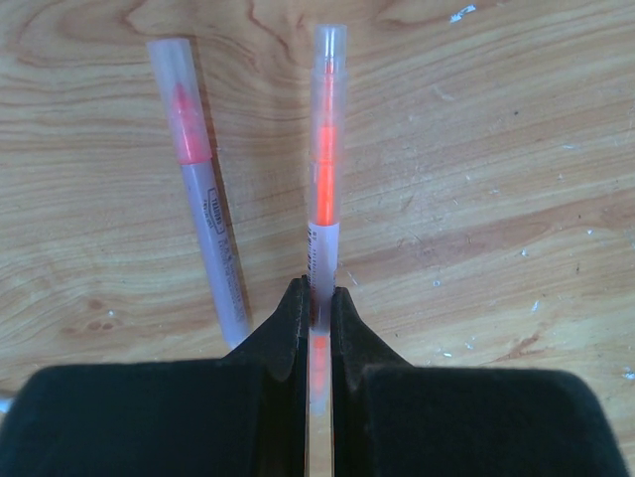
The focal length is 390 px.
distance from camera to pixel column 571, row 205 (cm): 16
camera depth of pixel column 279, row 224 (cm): 15
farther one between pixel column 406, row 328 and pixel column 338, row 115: pixel column 406, row 328
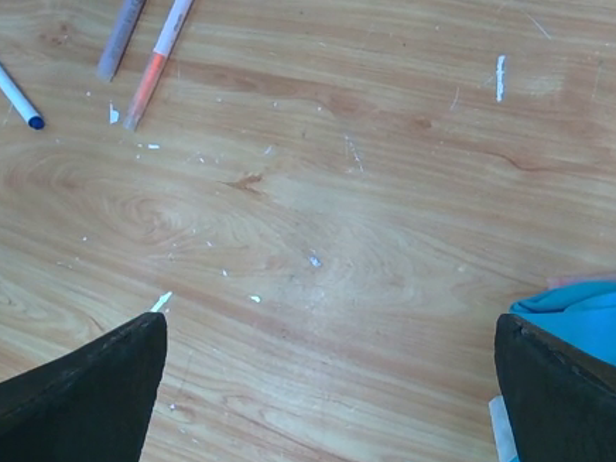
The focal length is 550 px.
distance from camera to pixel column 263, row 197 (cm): 34
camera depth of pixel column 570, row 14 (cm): 29
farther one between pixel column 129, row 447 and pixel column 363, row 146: pixel column 363, row 146
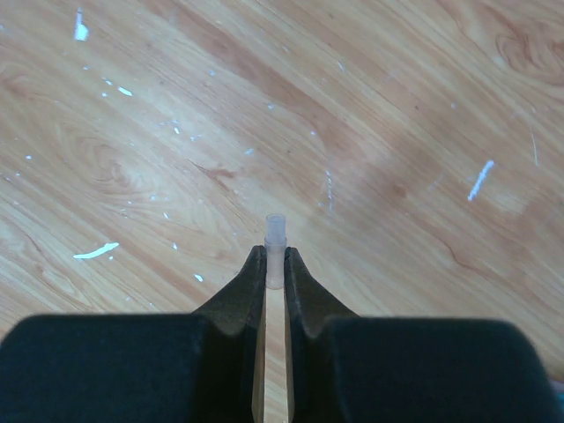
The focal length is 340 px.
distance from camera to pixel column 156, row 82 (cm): 20
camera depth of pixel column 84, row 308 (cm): 24
